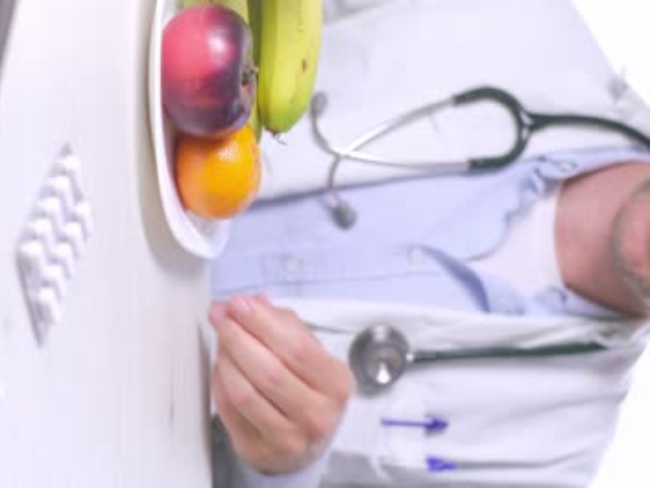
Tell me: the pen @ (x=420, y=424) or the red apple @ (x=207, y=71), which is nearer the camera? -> The red apple sits closer.
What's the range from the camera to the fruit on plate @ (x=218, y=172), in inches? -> 31.0 inches, roughly.
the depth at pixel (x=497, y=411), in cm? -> 112.7 centimetres, roughly.
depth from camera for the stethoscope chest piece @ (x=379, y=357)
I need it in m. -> Depth: 1.081 metres.
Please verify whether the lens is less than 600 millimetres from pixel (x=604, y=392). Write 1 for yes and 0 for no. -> 0
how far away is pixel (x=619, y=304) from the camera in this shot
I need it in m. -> It's 1.148 metres away.
